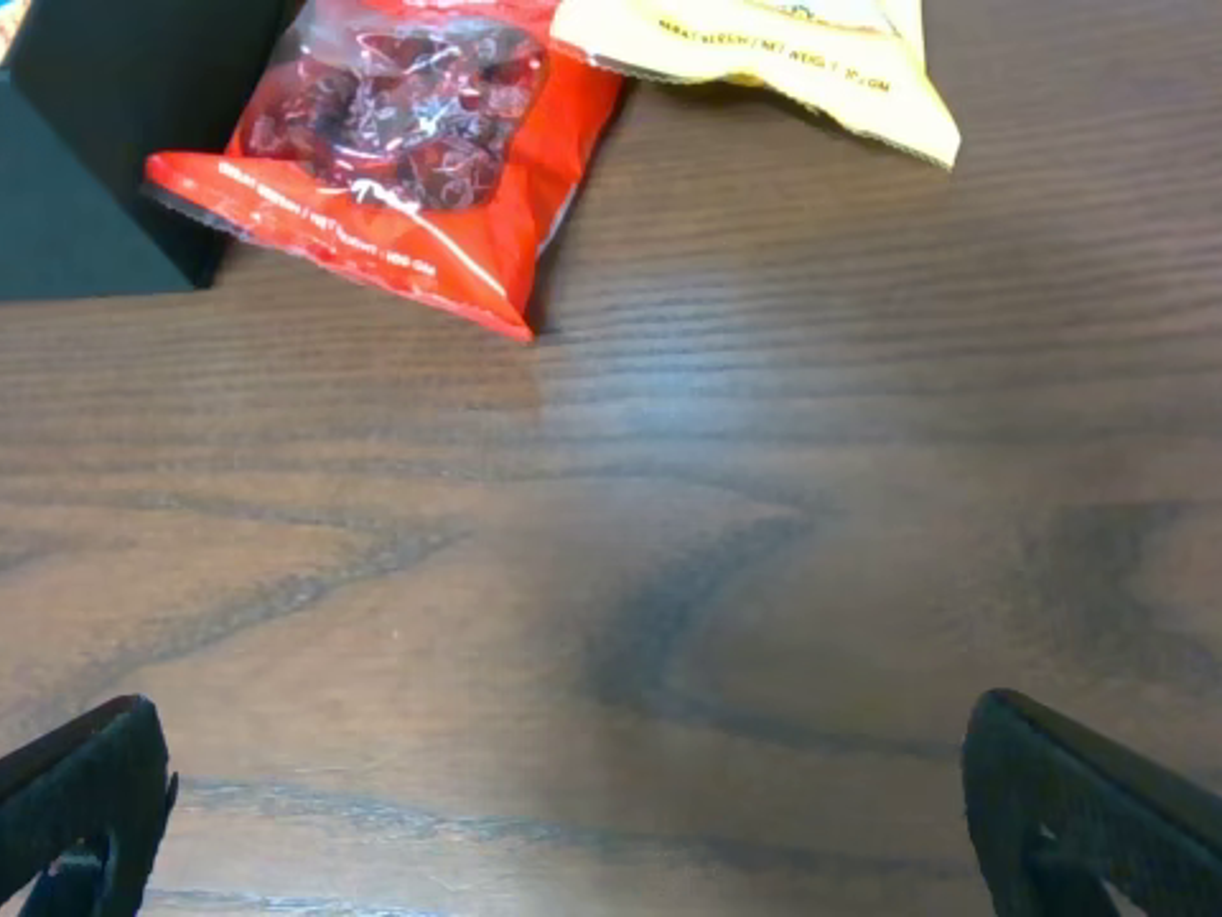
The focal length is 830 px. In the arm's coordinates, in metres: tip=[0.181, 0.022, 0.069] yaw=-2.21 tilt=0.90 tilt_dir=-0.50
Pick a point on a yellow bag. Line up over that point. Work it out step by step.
Yellow bag: at (823, 49)
Spot straight below the gripper: (621, 804)
Offset right in the image ≈ 0.060 m
Offset up in the image ≈ 0.174 m
Image right, in the arm's axes = (cos(yaw), sin(yaw)) = (cos(-2.21), sin(-2.21)) = (-0.597, -0.803)
Image up, in the arm's axes = (-sin(yaw), cos(yaw)) = (0.803, -0.597)
Move = offset right · image right + offset up · image up = 0.060 · (-0.597, -0.803) + 0.174 · (0.803, -0.597) = (0.104, -0.152) m
Goal = tip + move = (0.181, 0.022) + (0.104, -0.152) = (0.285, -0.130) m
Length of the move = √(0.104² + (-0.152)²) = 0.184 m
Lined up to begin with (within 0.02 m)? 0.184 ≥ 0.02, so no
